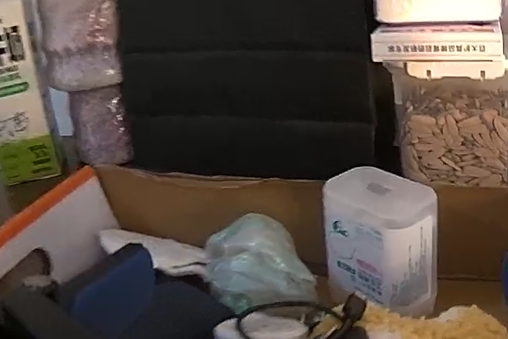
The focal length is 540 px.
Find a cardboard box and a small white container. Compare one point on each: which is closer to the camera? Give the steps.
Cardboard box: at (53, 235), depth: about 33.5 cm
Small white container: at (377, 215), depth: about 28.0 cm
Compare the depths: 28.0 < 33.5
Closer: small white container
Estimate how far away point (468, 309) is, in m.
0.239
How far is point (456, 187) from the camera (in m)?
0.323
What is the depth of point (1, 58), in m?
0.499
